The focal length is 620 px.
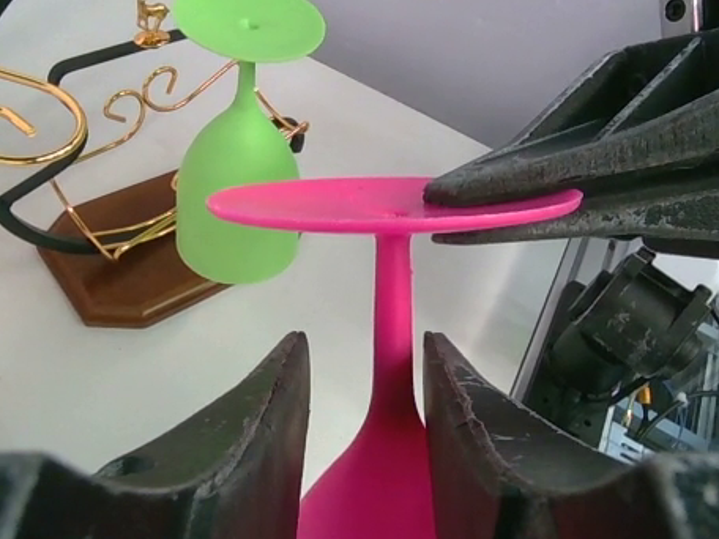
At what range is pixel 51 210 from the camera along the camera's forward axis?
546 mm

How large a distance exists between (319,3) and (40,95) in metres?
0.349

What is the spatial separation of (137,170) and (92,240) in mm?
137

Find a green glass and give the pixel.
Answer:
[237,145]

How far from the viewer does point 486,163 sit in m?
0.134

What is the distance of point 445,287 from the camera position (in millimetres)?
585

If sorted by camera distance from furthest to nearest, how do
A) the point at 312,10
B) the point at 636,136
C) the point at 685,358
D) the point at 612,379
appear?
the point at 612,379 > the point at 685,358 > the point at 312,10 > the point at 636,136

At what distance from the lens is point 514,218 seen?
0.121 m

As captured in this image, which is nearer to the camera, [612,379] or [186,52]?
[612,379]

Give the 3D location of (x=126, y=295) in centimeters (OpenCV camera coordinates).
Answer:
(-18.6, 2.1, 49.5)

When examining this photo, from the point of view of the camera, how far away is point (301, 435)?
0.121 metres

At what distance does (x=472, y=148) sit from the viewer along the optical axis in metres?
0.725

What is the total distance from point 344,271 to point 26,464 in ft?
1.764

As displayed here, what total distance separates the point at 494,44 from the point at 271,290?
0.398m

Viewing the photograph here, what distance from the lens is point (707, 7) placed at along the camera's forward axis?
0.160 m

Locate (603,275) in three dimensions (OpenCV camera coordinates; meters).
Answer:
(0.187, 0.004, 0.466)

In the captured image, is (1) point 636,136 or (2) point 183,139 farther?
(2) point 183,139

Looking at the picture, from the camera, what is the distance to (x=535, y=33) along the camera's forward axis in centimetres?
67.5
